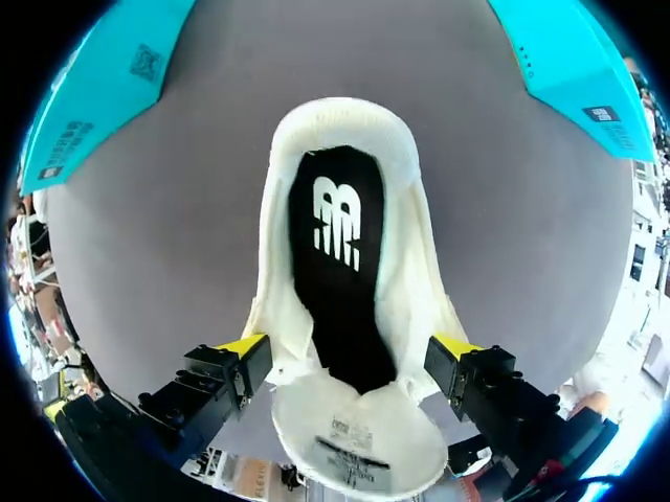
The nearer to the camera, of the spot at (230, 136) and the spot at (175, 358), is the spot at (230, 136).
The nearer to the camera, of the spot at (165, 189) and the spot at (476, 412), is the spot at (476, 412).
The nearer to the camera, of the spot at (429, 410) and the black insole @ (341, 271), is the black insole @ (341, 271).
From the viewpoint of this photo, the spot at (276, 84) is thirteen centimetres away.
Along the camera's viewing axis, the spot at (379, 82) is fourteen centimetres out.
